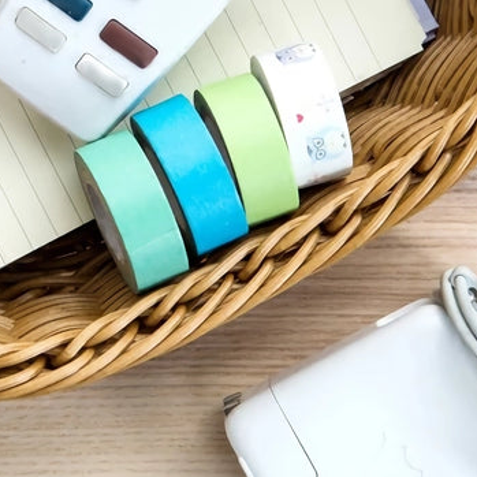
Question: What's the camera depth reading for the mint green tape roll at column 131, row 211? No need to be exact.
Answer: About 0.48 metres.

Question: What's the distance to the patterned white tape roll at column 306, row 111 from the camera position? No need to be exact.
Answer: About 0.49 metres.

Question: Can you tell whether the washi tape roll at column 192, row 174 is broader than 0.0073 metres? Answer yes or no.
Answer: Yes.

